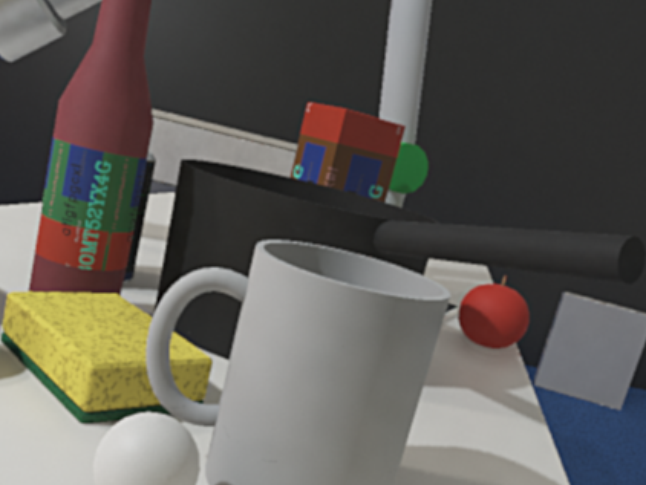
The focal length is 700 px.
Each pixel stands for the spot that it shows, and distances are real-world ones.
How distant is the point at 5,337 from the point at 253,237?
0.158 meters

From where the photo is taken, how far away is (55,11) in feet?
2.081

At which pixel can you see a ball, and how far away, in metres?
(146,465), 0.243 metres

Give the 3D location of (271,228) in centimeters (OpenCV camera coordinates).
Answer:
(-3.2, -0.8, 44.5)

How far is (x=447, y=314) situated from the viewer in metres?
0.763

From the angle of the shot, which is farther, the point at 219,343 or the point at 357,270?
the point at 219,343

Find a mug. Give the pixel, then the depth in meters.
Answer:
(309, 384), 0.267 meters

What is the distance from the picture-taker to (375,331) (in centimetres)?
26.5

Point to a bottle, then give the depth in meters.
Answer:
(100, 146), 0.432 meters

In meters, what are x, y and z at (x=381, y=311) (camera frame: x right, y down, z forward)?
(0.022, 0.026, 0.264)

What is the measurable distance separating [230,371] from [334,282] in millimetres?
69

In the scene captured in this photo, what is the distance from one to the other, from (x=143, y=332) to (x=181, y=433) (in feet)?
0.432

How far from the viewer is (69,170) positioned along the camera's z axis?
0.434 m

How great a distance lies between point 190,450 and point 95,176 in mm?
232

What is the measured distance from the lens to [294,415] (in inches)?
10.61

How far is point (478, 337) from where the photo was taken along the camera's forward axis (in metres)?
0.665

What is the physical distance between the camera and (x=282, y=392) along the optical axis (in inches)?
10.66

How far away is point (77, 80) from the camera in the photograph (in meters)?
0.436
